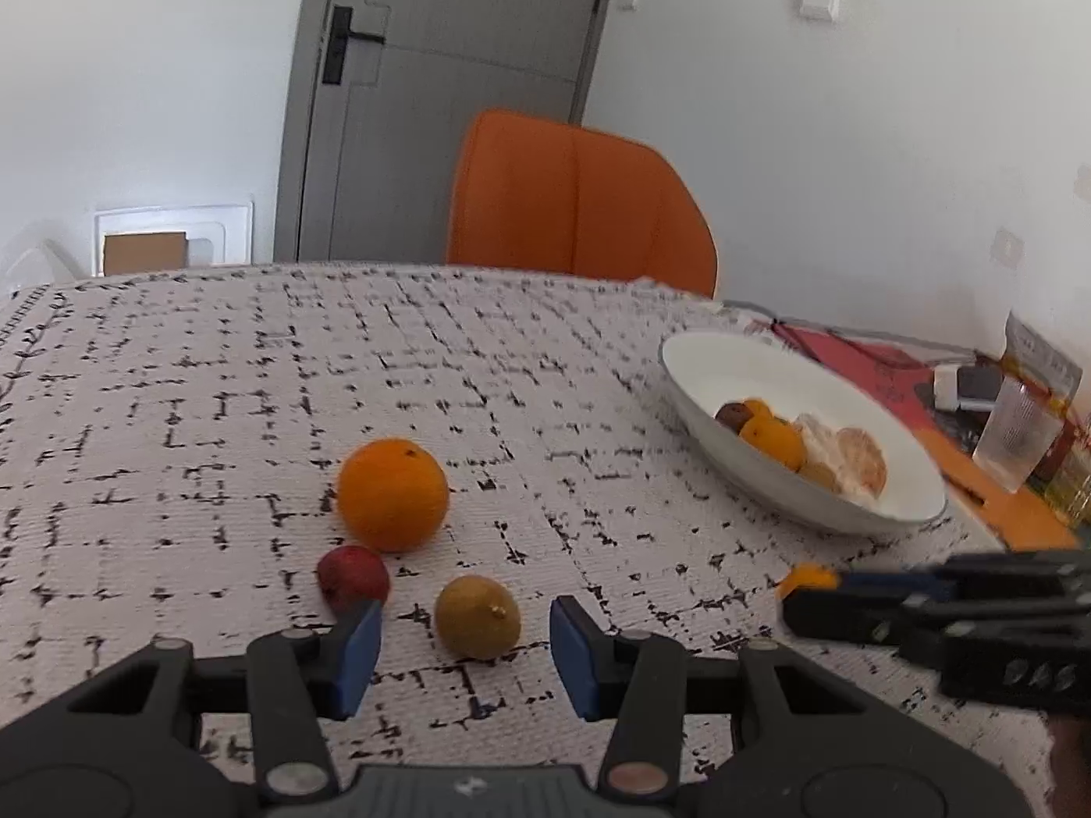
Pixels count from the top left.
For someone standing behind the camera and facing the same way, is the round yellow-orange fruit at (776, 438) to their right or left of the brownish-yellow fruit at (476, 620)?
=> right
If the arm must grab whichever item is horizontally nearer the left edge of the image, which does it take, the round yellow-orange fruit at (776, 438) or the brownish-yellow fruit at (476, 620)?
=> the brownish-yellow fruit
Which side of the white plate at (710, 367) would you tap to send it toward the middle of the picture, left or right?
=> right
